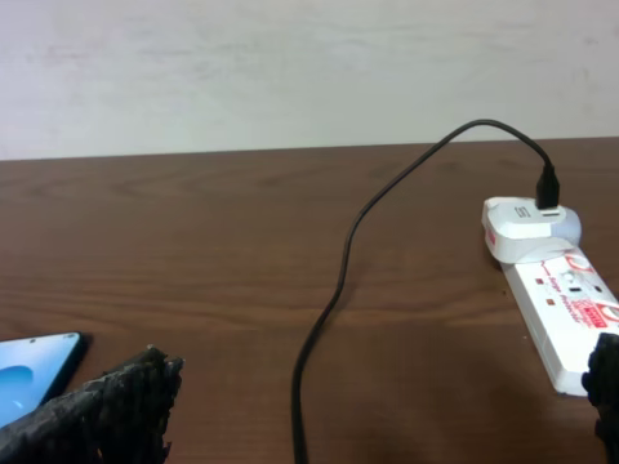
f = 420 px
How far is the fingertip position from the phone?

31.3 centimeters.

